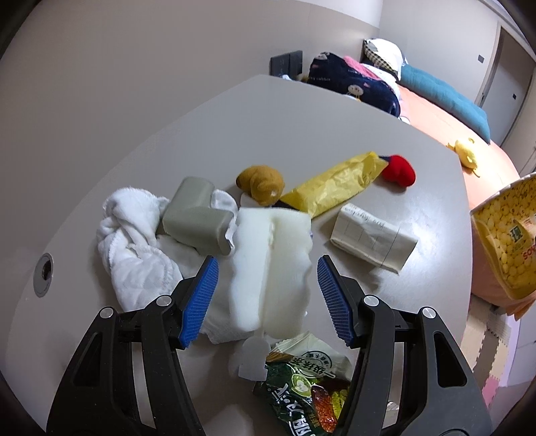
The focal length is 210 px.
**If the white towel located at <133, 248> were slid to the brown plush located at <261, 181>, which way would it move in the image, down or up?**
up

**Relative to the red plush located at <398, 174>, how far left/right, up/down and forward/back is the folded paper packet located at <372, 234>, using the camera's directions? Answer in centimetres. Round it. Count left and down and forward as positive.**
[7, 6, -5]

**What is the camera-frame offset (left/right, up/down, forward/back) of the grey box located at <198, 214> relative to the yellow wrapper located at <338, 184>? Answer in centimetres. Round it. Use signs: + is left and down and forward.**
[13, 3, -4]

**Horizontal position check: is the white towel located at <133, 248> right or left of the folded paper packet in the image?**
left

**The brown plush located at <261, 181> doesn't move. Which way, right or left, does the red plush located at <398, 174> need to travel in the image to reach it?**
left

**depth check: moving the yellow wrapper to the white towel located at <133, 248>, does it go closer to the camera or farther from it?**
closer

